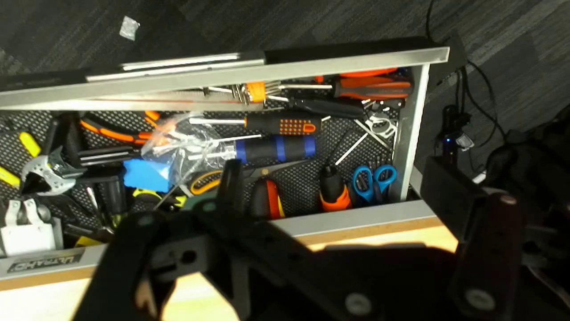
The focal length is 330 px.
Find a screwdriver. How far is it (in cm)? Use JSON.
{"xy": [290, 123], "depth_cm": 42.3}
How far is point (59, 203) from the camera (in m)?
0.447
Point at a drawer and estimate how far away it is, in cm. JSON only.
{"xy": [50, 90], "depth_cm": 31.8}
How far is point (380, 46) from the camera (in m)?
0.363
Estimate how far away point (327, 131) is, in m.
0.469
